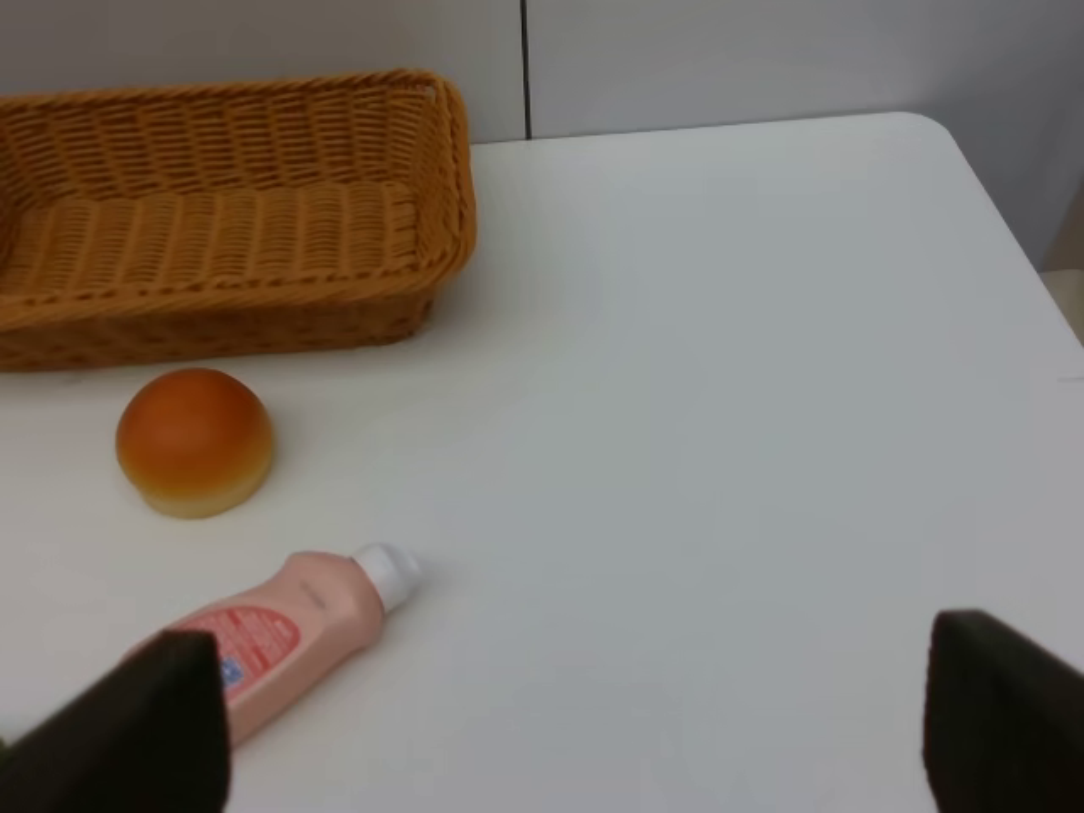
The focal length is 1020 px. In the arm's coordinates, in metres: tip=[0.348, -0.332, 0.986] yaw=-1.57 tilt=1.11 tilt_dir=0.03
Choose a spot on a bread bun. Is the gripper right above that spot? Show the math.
Bread bun: at (195, 441)
Where the gripper would land: below the image
Gap right in the image ≈ -0.167 m
Gap up in the image ≈ 0.231 m
Image right, in the arm's axes = (cos(yaw), sin(yaw)) = (cos(-1.57), sin(-1.57)) = (0.001, -1.000)
Image up, in the arm's axes = (-sin(yaw), cos(yaw)) = (1.000, 0.001)
Move = gap right × image right + gap up × image up = -0.167 × (0.001, -1.000) + 0.231 × (1.000, 0.001) = (0.231, 0.167) m
Target = tip + move = (0.348, -0.332) + (0.231, 0.167) = (0.579, -0.165) m
Length of the move = √(0.231² + 0.167²) = 0.285 m
Lined up (within 0.02 m)? 0.285 ≥ 0.02, so no
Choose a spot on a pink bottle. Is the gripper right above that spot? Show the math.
Pink bottle: at (280, 641)
Where the gripper would land: below the image
Gap right in the image ≈ -0.114 m
Gap up in the image ≈ 0.134 m
Image right, in the arm's axes = (cos(yaw), sin(yaw)) = (cos(-1.57), sin(-1.57)) = (0.001, -1.000)
Image up, in the arm's axes = (-sin(yaw), cos(yaw)) = (1.000, 0.001)
Move = gap right × image right + gap up × image up = -0.114 × (0.001, -1.000) + 0.134 × (1.000, 0.001) = (0.134, 0.114) m
Target = tip + move = (0.348, -0.332) + (0.134, 0.114) = (0.482, -0.218) m
Length of the move = √(0.134² + 0.114²) = 0.176 m
Lined up (within 0.02 m)? 0.176 ≥ 0.02, so no
